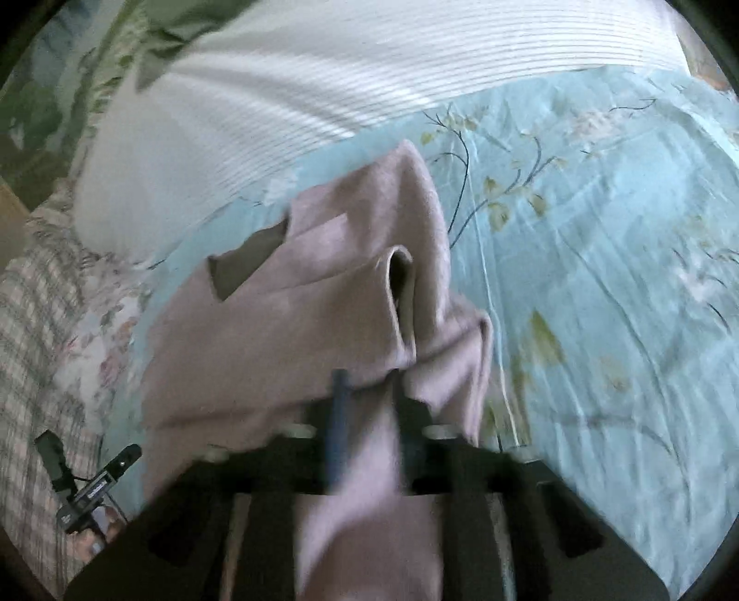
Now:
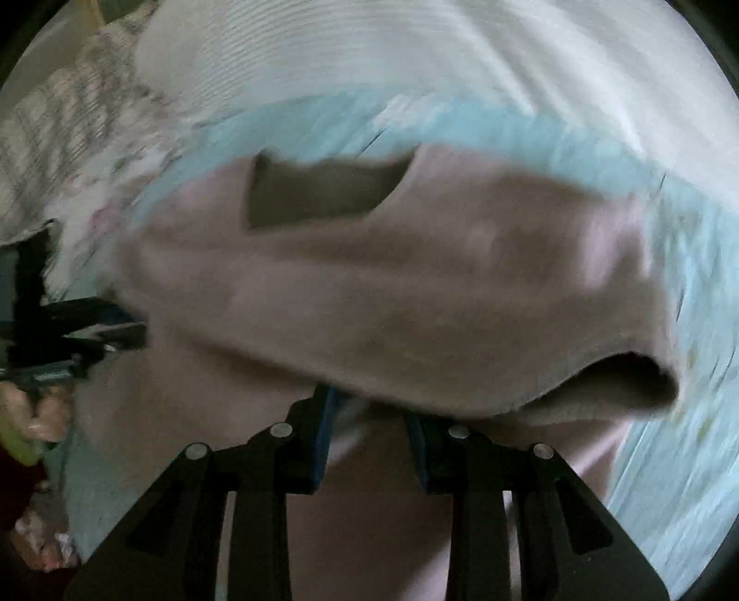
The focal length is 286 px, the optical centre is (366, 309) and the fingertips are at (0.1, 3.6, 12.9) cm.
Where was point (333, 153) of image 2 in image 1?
[250, 233]
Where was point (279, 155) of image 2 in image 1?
[219, 253]
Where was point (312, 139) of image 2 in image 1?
[236, 232]
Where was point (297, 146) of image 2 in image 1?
[228, 242]
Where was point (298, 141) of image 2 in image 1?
[227, 239]
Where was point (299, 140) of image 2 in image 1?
[228, 238]
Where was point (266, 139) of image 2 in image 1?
[207, 250]
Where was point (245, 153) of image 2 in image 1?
[197, 265]
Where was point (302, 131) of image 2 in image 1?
[227, 231]
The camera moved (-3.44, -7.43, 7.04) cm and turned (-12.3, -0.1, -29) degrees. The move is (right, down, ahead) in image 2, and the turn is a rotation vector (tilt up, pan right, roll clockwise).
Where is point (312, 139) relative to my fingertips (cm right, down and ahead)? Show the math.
Same point in image 1: (236, 232)
Lens distortion: too large to triangulate
Depth ≈ 20.5 cm
Right of the camera ≈ -4.5 cm
Down from the camera ≈ -14.1 cm
Offset = (right, down, depth) - fingertips = (-4.5, -14.1, 20.5) - (0.1, 3.6, 12.9) = (-4.6, -17.7, 7.6) cm
Is that point where the fingertips would close? no
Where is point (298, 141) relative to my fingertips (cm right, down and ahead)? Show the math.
Same point in image 1: (227, 239)
Lens distortion: too large to triangulate
Depth ≈ 21.3 cm
Right of the camera ≈ -6.0 cm
Down from the camera ≈ -14.6 cm
Offset = (right, down, depth) - fingertips = (-6.0, -14.6, 21.3) - (0.1, 3.6, 12.9) = (-6.1, -18.2, 8.4) cm
Is that point where the fingertips would close? no
